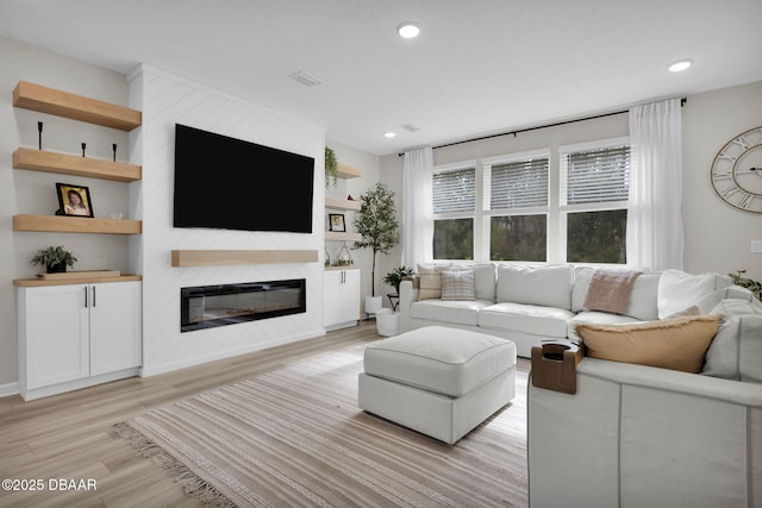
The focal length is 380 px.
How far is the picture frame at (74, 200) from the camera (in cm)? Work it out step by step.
Edges: (56, 211), (93, 211)
True size ≈ 30.0 cm
Apparent size = 93 - 56 = 37 px
Distance = focal length × true size / apparent size = 380 × 30.0 / 37 = 308.1 cm
